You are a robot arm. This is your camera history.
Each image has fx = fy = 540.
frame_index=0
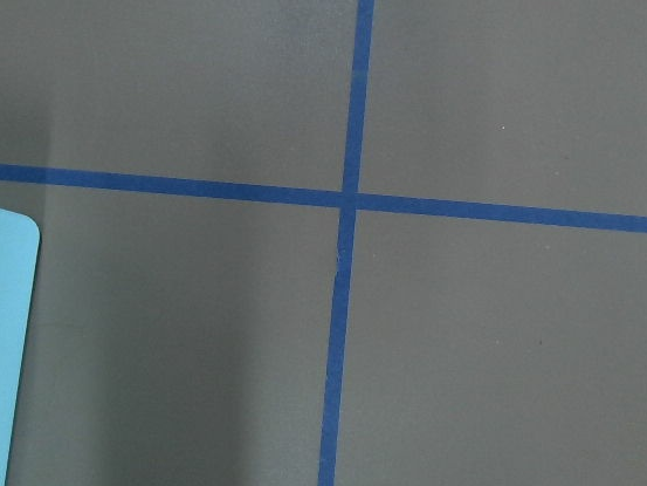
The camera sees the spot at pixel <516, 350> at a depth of 0.34 meters.
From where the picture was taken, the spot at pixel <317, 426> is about 0.34 meters away.
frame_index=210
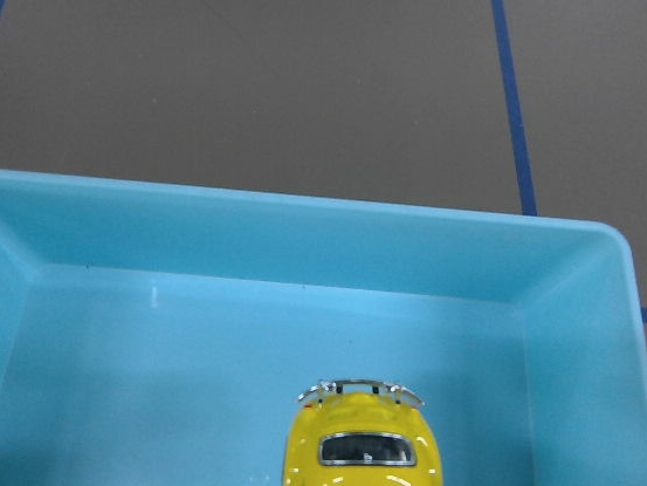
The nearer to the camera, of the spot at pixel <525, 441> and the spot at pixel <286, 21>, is the spot at pixel <525, 441>.
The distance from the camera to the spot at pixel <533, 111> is 0.39 meters.
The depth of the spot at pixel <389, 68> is 0.40 meters.
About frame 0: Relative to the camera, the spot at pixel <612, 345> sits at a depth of 0.34 meters.
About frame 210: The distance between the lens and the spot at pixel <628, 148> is 0.38 meters.
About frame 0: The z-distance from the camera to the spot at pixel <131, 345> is 0.33 meters.
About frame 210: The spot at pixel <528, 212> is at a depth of 0.36 meters.
